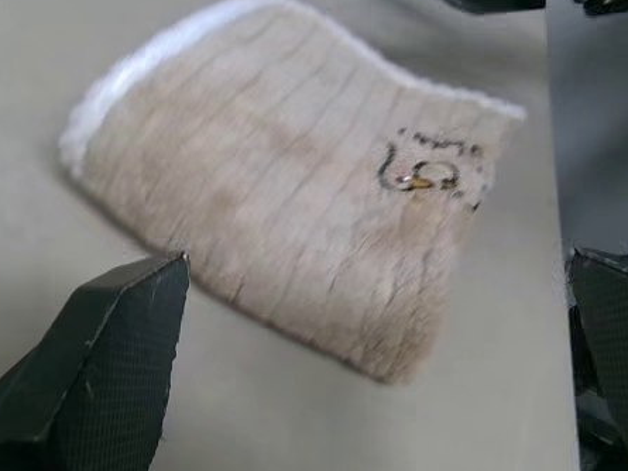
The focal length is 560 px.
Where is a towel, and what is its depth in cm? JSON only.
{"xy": [284, 181], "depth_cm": 17.6}
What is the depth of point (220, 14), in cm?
22.6
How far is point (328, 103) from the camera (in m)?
0.215
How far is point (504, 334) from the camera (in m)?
0.203
